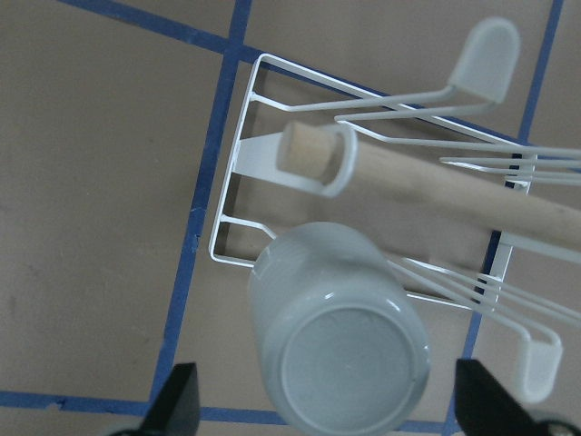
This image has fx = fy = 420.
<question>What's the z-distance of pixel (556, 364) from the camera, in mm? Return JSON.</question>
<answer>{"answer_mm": 161}</answer>
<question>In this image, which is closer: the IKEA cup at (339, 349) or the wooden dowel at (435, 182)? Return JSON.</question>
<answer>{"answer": "wooden dowel"}</answer>
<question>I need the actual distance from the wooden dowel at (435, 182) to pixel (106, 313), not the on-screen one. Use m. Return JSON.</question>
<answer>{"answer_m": 0.223}</answer>
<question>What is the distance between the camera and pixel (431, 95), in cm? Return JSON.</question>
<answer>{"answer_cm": 29.5}</answer>
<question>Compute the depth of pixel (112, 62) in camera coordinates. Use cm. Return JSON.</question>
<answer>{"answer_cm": 24.4}</answer>
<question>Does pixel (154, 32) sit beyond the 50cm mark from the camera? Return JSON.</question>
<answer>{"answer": false}</answer>
